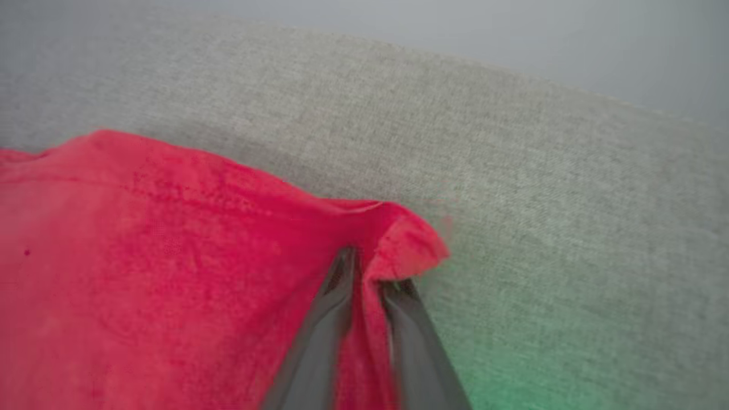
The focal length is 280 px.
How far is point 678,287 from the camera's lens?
88mm
